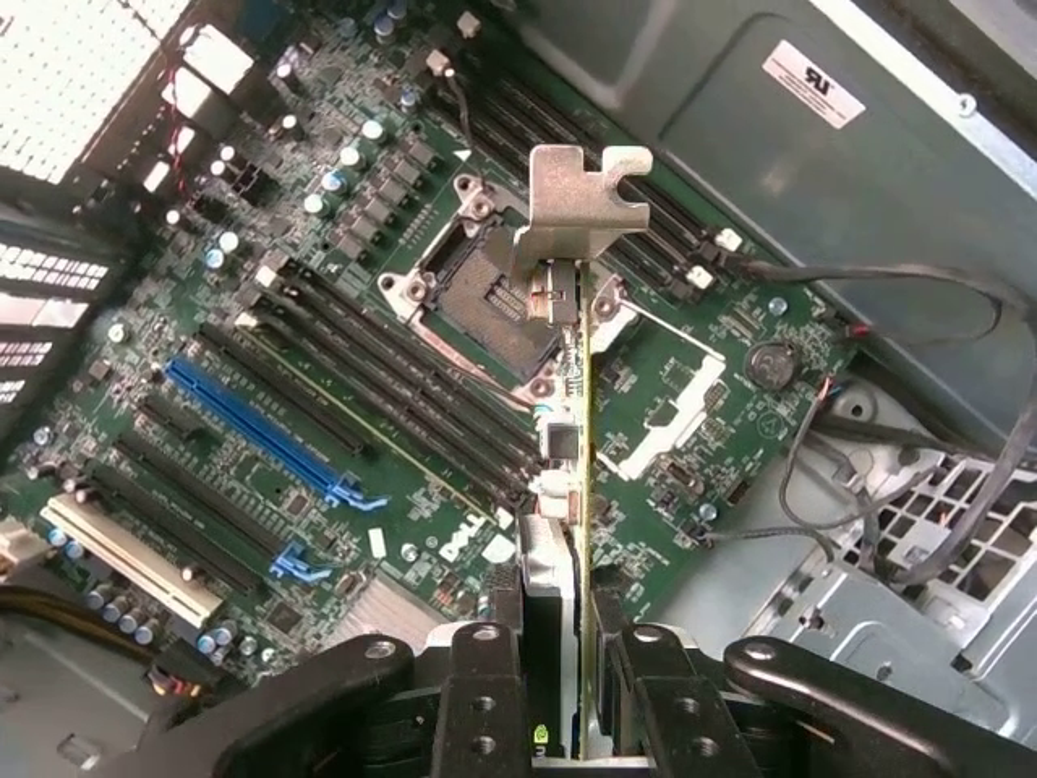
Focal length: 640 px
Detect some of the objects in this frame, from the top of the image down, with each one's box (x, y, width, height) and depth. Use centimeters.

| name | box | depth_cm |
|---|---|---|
| green computer motherboard | [0, 3, 849, 675] | 28.4 |
| black cable | [723, 254, 314, 331] | 21.6 |
| black cable | [813, 413, 177, 47] | 31.3 |
| black cable | [804, 433, 77, 141] | 30.0 |
| black cable | [0, 585, 154, 80] | 28.2 |

